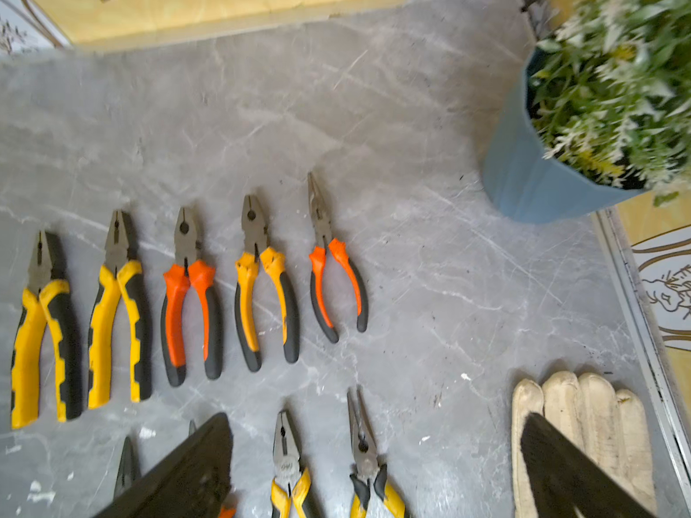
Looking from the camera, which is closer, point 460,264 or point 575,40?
point 575,40

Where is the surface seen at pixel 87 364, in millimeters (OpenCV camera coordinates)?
(-250, 96, 313)

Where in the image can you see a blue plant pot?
(529, 168)

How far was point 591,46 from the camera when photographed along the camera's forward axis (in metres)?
0.175

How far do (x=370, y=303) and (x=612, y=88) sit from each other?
0.242 metres

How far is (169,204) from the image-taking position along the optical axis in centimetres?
33.9

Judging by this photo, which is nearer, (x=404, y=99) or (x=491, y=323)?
(x=491, y=323)

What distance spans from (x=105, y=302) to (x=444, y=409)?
345 mm

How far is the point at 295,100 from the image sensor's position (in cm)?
35.7

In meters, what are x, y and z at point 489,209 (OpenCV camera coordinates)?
(0.163, -0.051, 0.322)

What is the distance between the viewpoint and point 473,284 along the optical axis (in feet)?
1.007

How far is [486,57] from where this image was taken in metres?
0.360

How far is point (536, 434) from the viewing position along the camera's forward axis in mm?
82

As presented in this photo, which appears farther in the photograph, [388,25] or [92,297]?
[388,25]

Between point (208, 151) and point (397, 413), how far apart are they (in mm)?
332

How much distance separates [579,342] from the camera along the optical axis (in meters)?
0.292

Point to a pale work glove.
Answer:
[580,429]

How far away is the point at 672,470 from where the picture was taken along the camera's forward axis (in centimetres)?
26.5

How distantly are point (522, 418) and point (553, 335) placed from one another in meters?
0.088
